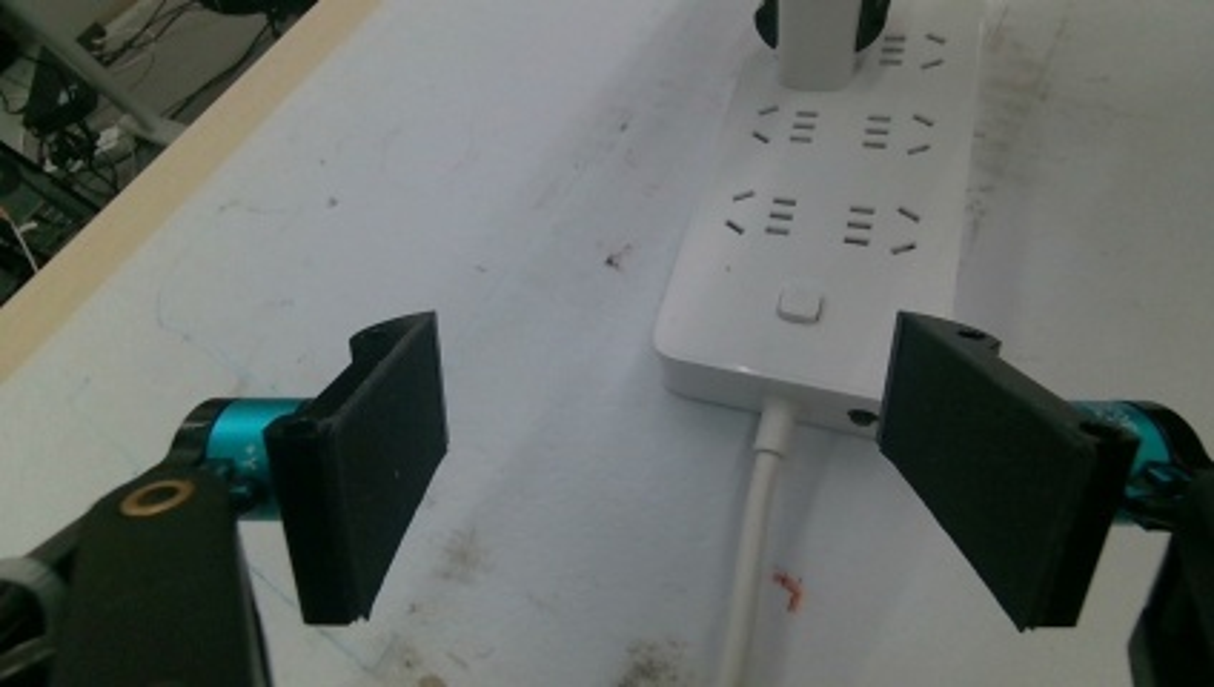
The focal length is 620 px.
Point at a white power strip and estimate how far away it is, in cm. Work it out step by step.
Position in the image: (820, 250)
Opposite edges: (716, 173), (962, 226)
Span in pixels = √((962 − 716)² + (226 − 173)²) = 252 px
Physical span ≈ 8.2 cm
Depth = focal length × physical span ÷ span in pixels = 620 × 8.2 ÷ 252 = 20.2 cm
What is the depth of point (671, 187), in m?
0.266
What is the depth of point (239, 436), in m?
0.079
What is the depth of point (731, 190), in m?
0.221
